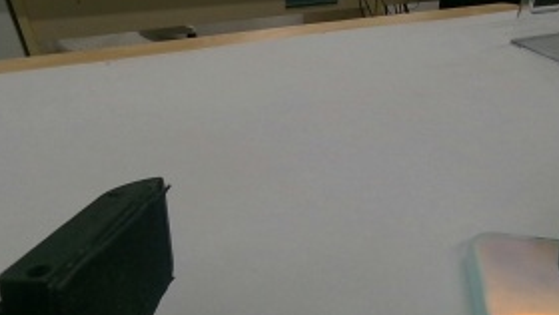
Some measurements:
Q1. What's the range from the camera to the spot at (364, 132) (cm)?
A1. 28.2cm

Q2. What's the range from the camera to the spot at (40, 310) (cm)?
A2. 6.0cm

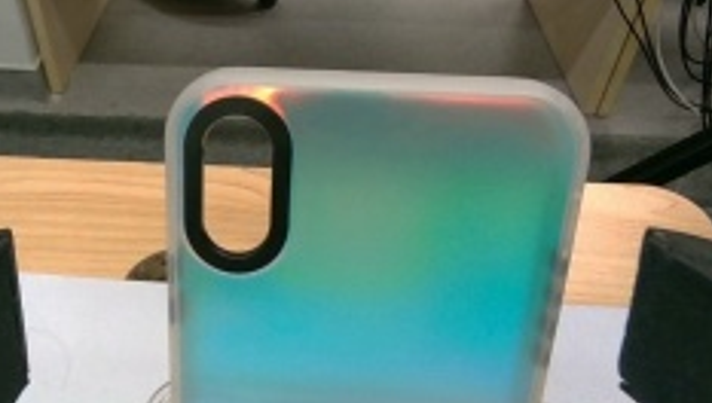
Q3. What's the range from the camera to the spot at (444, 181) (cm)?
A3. 12.0cm

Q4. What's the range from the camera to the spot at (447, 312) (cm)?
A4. 13.0cm

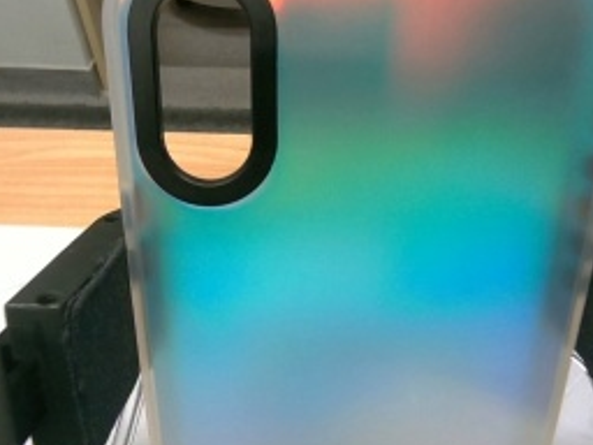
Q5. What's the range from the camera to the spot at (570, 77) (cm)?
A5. 6.3cm

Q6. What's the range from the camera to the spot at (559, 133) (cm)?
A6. 6.6cm

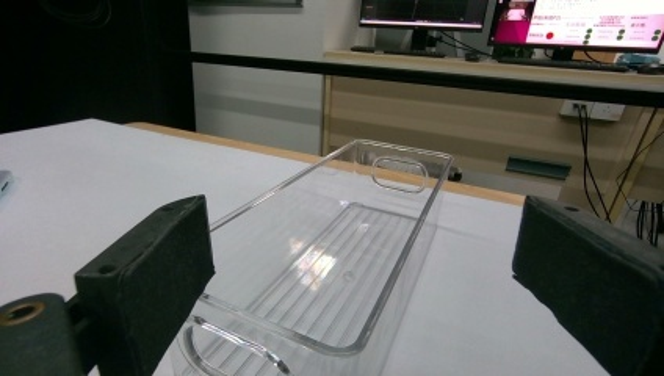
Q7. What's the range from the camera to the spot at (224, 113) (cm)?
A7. 180.3cm

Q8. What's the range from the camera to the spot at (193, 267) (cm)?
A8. 8.7cm

